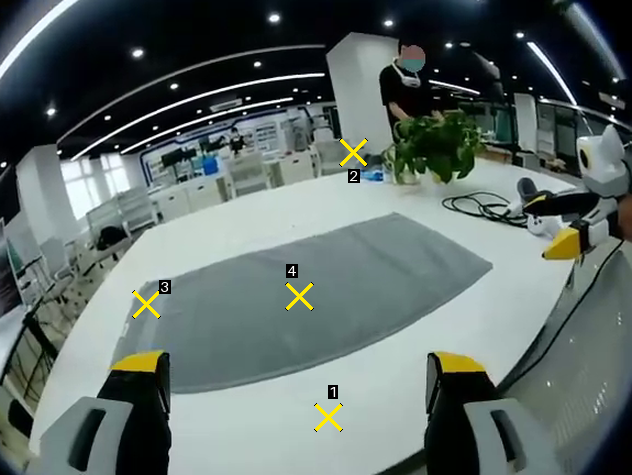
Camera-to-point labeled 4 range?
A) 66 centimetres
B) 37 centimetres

B

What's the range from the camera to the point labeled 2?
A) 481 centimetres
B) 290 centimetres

B

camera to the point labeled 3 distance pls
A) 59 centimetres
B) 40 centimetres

B

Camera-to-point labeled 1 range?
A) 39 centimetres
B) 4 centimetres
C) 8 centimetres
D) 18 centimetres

D

